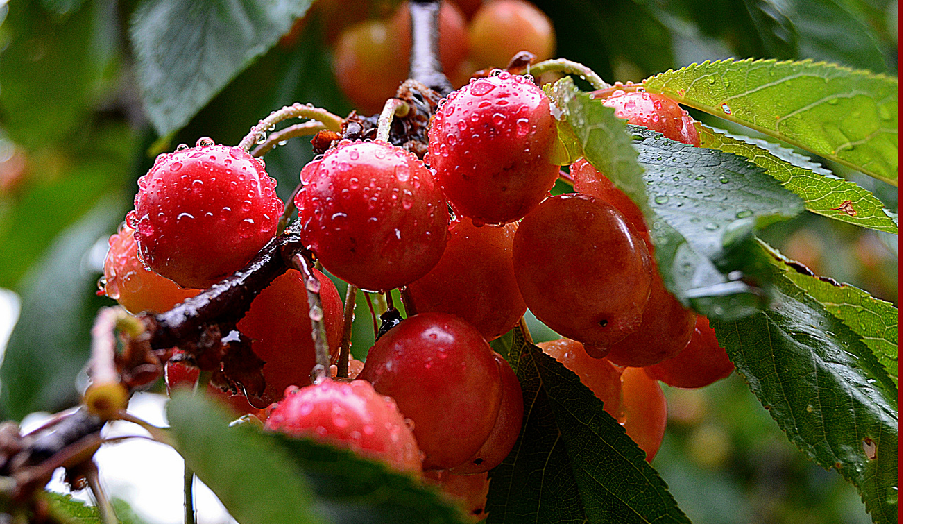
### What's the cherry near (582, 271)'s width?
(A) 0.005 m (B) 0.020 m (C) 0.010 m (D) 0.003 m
(B)

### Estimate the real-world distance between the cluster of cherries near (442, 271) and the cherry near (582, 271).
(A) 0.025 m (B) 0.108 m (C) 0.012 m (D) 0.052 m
(A)

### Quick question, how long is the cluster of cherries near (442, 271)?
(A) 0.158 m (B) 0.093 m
(B)

